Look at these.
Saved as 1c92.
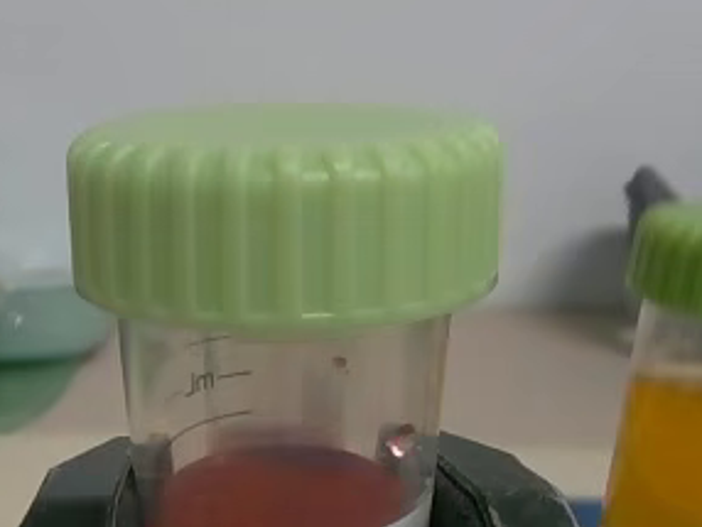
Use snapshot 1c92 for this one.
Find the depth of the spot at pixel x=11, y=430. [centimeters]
35.8

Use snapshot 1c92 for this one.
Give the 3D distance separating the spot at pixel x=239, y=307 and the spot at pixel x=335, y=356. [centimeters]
0.8

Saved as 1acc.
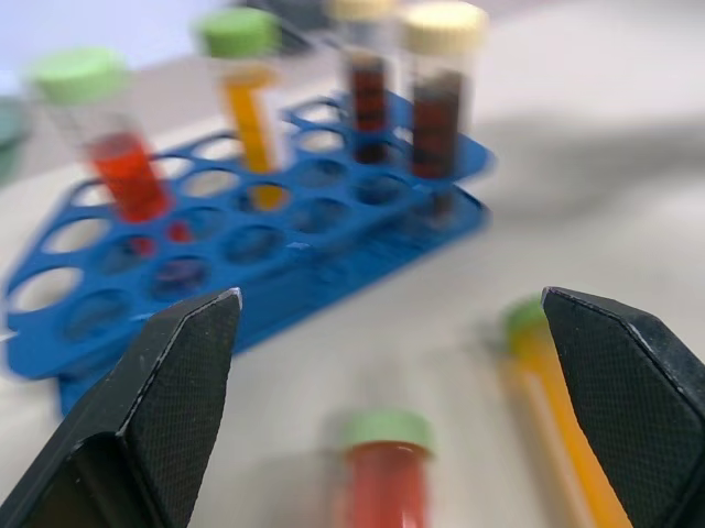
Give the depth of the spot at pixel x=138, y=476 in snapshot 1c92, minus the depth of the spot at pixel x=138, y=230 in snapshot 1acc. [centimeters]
-12.7

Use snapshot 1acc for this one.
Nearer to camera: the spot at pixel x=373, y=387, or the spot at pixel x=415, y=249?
spot at pixel x=373, y=387

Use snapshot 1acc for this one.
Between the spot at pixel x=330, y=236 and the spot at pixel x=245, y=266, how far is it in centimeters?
4.0

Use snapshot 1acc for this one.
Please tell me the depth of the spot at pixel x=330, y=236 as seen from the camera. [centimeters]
19.8

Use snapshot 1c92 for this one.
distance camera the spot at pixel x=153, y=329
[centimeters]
7.3

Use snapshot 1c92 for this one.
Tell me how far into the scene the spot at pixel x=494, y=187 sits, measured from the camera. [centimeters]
7.8

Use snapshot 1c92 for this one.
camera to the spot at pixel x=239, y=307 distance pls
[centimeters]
6.8

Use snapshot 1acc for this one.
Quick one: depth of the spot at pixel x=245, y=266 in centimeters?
18.7

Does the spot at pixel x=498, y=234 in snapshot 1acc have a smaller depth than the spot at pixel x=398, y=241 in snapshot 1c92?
no

